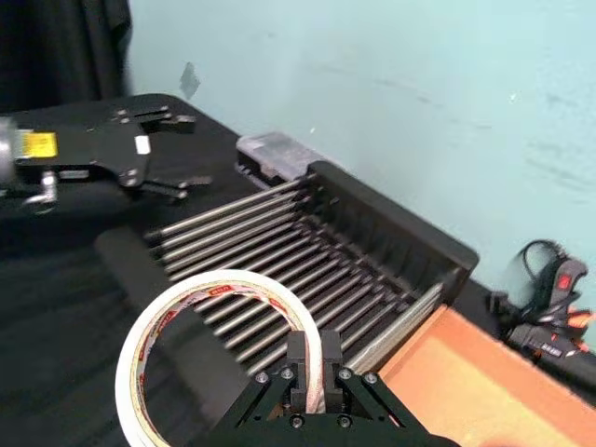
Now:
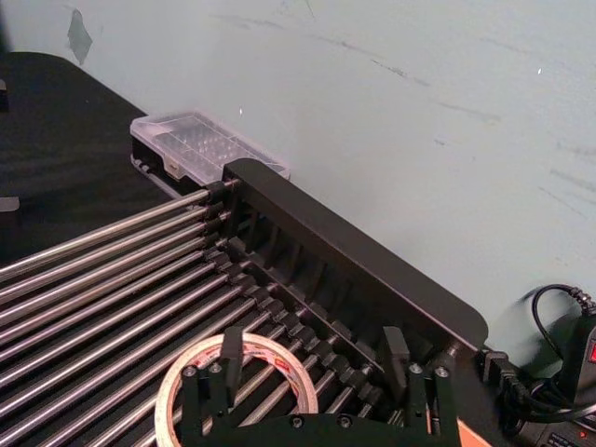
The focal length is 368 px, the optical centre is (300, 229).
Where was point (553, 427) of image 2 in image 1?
[533, 332]
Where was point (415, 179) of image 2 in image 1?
[439, 171]
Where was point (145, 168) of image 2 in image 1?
[247, 171]
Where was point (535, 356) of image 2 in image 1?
[531, 297]
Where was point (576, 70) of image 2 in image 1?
[535, 94]
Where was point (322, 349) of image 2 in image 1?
[373, 283]
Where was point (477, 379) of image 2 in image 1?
[485, 310]
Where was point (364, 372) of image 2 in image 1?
[403, 296]
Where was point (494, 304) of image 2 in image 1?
[499, 259]
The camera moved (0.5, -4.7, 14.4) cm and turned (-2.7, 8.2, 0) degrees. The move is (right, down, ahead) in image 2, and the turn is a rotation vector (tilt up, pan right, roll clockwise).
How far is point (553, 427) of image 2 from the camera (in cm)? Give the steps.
Match in image 1: (533, 332)
Lens distortion: small
Without the rotation = (533, 332) rotated by (2.7, -8.2, 0) degrees = (463, 307)
Disparity in y = 307 − 427 = -120 px
Pixels from centre = 307 − 229 = 78 px
Depth = (focal length × move down − pixels from centre × move ahead) ÷ disparity = (368 × (-4.7) − 78 × 14.4) ÷ (-120) = (-1729.6 − 1123.2) ÷ (-120) = -2852.8 ÷ (-120) = 23.8 cm
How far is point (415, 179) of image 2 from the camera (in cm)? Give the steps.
Match in image 1: (439, 171)
Lens distortion: small
Without the rotation = (439, 171) rotated by (2.7, -8.2, 0) degrees = (382, 156)
Disparity in x = 382 − 415 = -33 px
Pixels from centre = 382 − 300 = 82 px
Depth = (focal length × move right − pixels from centre × move ahead) ÷ disparity = (368 × 0.5 − 82 × 14.4) ÷ (-33) = (184 − 1180.8) ÷ (-33) = -996.8 ÷ (-33) = 30.2 cm
